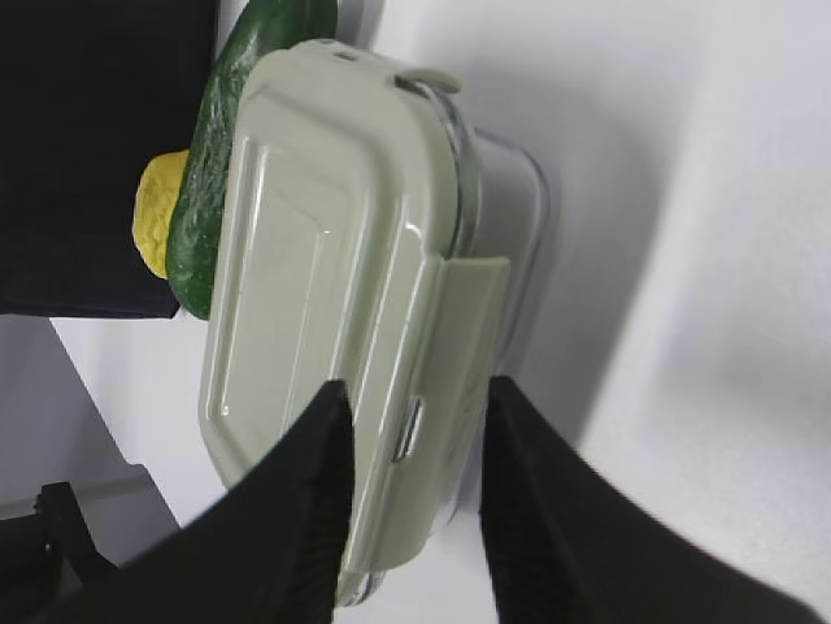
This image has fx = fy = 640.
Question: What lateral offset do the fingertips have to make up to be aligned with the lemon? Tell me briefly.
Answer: Roughly 11.5 centimeters left.

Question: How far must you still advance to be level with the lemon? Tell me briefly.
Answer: About 19.8 centimeters, forward only.

